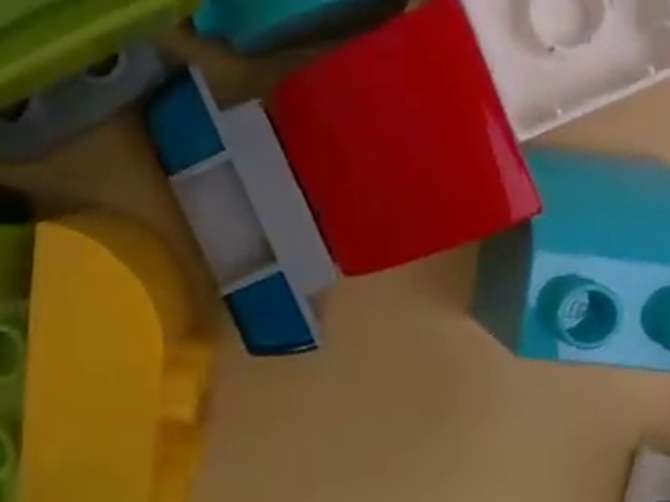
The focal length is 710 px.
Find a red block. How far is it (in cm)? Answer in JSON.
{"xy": [394, 131], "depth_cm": 10.1}
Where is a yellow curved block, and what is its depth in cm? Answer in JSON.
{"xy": [119, 371], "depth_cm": 10.0}
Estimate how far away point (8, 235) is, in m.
0.105
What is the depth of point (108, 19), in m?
0.079
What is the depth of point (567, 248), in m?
0.101
